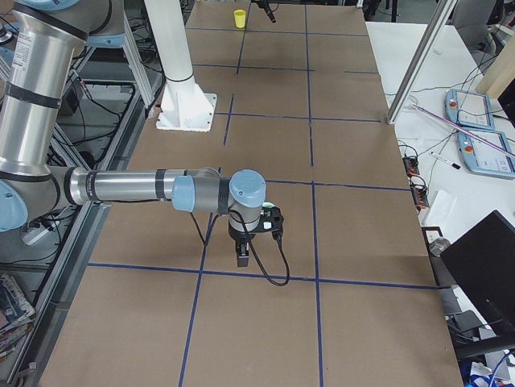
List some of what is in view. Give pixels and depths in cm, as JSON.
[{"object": "grabber reacher tool", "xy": [434, 114], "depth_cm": 163.6}, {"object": "aluminium profile post", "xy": [442, 16], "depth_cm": 101.9}, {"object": "black laptop", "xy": [482, 260], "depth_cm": 82.5}, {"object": "silver metal cylinder", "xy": [438, 245], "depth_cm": 109.8}]
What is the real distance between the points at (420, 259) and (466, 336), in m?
0.28
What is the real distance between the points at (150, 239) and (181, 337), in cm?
36.3
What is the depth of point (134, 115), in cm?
264.4
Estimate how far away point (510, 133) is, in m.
1.55
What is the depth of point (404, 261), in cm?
104.5
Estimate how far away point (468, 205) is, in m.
1.30
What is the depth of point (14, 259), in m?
1.80
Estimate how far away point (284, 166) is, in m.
1.29
